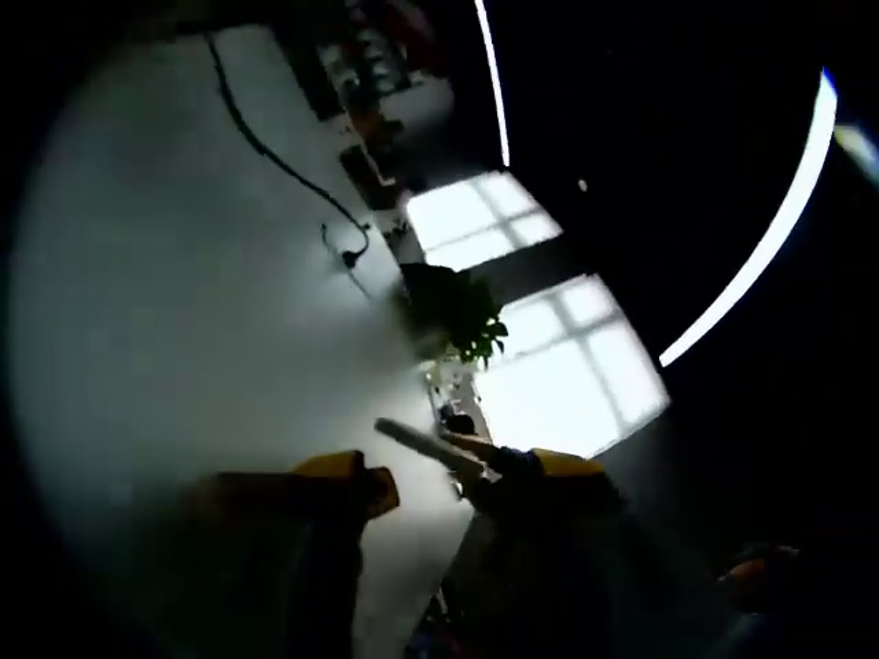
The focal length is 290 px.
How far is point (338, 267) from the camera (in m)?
0.474
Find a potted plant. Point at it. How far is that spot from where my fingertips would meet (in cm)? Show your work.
Where the fingertips would meet: pixel (441, 436), depth ≈ 12.4 cm
Potted plant: pixel (453, 302), depth ≈ 112.1 cm
Ahead = object depth - fingertip depth = 112.1 - 12.4 = 99.7 cm
Right of the fingertips ≈ 2.8 cm
Down from the fingertips ≈ -14.2 cm
Distance = √(ahead² + right² + down²) = √(99.7² + 2.8² + (-14.2)²) = 100.7 cm
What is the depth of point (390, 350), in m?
0.634
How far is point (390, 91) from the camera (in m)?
3.391
